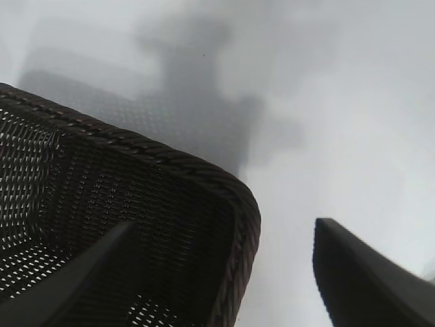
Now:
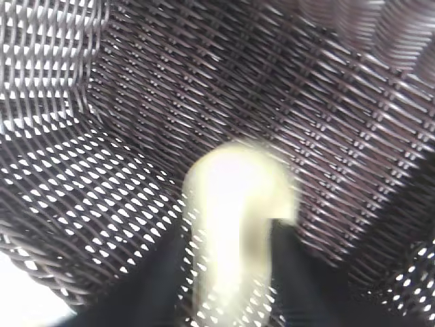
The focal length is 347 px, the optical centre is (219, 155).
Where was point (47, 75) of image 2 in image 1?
[11, 212]
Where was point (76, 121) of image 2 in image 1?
[30, 238]
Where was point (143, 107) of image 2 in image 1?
[69, 223]
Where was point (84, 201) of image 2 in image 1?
[28, 285]
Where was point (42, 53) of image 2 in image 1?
[8, 200]
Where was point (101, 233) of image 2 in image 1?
out of view
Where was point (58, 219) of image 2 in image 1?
out of view
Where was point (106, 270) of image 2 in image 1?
out of view
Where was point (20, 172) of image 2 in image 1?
out of view
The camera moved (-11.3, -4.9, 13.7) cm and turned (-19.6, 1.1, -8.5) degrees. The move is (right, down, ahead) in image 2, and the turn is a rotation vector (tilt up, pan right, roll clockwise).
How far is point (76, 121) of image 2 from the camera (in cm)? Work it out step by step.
In image 1: (30, 238)
Lens distortion: small
With the camera's turn undone = (30, 238) rotated by (19.6, -1.1, 8.5) degrees = (22, 89)
Parallax in x = 22 − 76 = -54 px
Pixels from centre = 22 − 219 = -197 px
Depth = (focal length × move right − pixels from centre × move ahead) ÷ parallax = (347 × (-11.3) − (-197) × 13.7) ÷ (-54) = (-3921.1 − (-2698.9)) ÷ (-54) = -1222.2 ÷ (-54) = 22.6 cm
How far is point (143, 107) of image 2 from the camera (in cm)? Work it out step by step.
In image 1: (69, 223)
Lens distortion: small
With the camera's turn undone = (69, 223) rotated by (19.6, -1.1, 8.5) degrees = (61, 80)
Parallax in x = 61 − 143 = -82 px
Pixels from centre = 61 − 219 = -158 px
Depth = (focal length × move right − pixels from centre × move ahead) ÷ parallax = (347 × (-11.3) − (-158) × 13.7) ÷ (-82) = (-3921.1 − (-2164.6)) ÷ (-82) = -1756.5 ÷ (-82) = 21.4 cm
